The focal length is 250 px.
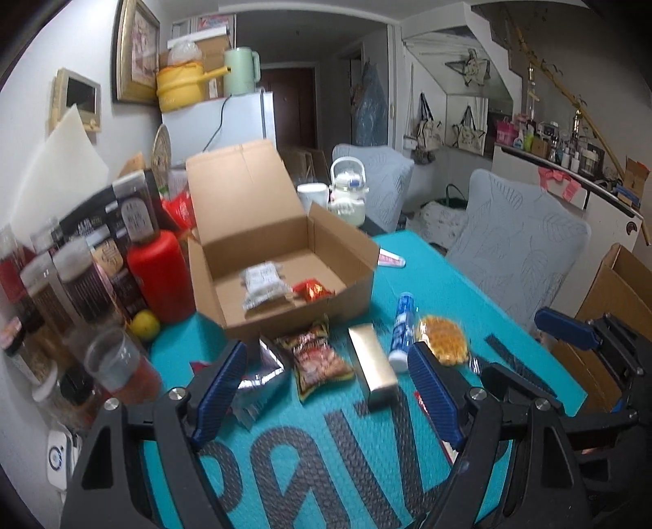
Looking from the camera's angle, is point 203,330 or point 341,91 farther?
point 341,91

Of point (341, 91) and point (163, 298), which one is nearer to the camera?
point (163, 298)

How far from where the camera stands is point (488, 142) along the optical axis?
199.6 centimetres

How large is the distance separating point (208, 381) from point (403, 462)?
25.5 centimetres

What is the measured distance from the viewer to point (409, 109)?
1682 millimetres

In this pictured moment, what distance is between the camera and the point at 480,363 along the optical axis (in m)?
0.312

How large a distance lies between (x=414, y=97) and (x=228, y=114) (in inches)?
64.08

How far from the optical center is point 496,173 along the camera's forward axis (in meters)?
1.344

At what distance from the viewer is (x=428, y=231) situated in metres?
1.657

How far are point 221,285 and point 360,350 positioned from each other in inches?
12.38

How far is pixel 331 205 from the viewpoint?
25.41 inches

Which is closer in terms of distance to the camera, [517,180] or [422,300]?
[422,300]

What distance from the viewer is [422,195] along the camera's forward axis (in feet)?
7.147

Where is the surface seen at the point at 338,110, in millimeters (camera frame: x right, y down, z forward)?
(189, -2255, 2875)

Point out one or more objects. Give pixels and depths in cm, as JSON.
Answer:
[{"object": "yellow fruit", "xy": [145, 324], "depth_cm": 34.4}]

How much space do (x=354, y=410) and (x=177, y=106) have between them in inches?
46.57

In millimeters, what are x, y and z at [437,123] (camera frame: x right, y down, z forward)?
(1023, -1382, 1812)

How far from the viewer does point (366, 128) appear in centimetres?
196.5
